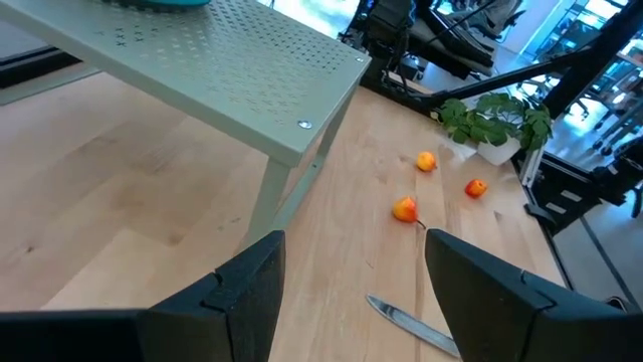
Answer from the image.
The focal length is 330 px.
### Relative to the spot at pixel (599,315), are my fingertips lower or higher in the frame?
higher

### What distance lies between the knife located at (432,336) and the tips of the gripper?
roughly 25.2 cm

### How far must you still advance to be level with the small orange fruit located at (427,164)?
roughly 40.4 cm

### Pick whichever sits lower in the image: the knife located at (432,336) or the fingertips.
the knife located at (432,336)

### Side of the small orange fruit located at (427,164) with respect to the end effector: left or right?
right

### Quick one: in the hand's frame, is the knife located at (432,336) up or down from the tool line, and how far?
down: 18.5 cm

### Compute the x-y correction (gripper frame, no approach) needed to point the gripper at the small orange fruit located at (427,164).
right: 15.4 cm / down: 9.2 cm

